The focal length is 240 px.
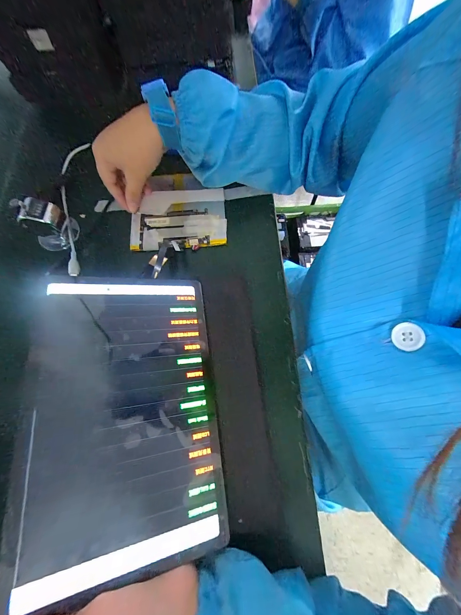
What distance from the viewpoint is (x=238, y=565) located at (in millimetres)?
184

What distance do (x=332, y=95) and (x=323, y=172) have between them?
69mm

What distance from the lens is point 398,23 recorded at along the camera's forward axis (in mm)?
453

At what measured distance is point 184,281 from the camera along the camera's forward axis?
266mm

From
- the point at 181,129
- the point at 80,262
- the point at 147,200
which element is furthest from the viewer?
the point at 147,200

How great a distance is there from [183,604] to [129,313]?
0.217 metres

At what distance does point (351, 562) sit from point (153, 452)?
1051mm

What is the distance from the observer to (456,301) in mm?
143

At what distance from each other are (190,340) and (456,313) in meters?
0.208

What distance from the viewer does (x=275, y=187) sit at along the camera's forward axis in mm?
331

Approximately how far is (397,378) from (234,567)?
0.633 feet

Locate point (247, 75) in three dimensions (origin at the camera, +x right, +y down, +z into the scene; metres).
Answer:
(0.036, -0.490, 0.497)

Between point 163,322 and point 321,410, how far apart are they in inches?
7.81

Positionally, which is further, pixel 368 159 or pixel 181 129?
pixel 181 129

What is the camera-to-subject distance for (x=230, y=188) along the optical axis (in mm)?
339

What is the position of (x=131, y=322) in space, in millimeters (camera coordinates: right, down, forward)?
(-96, 15, 230)

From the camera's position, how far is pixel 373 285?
0.659 ft

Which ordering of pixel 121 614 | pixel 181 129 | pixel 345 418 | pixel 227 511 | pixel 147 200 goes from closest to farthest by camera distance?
1. pixel 121 614
2. pixel 227 511
3. pixel 345 418
4. pixel 181 129
5. pixel 147 200

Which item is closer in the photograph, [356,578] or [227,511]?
[227,511]

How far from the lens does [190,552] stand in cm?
18.2

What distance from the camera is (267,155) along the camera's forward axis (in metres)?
0.284

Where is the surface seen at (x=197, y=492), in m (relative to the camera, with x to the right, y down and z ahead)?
(-0.028, 0.156, 0.199)
